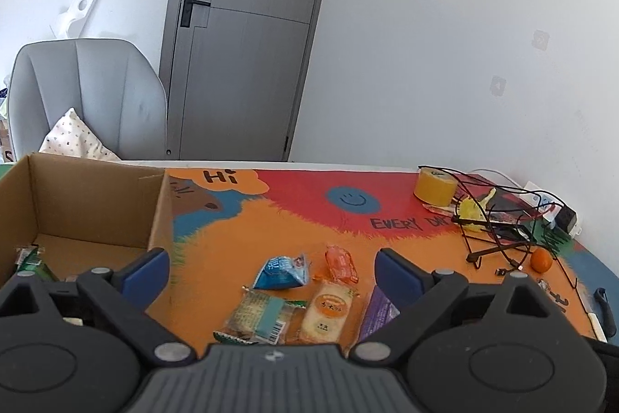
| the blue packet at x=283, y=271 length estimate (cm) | 5 |
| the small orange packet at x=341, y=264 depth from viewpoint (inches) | 13 |
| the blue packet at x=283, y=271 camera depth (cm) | 31 |
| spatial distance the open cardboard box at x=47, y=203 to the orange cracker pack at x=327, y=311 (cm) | 28 |
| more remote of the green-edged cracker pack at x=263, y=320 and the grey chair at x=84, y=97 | grey chair |
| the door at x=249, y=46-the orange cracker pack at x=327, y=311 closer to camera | orange cracker pack |
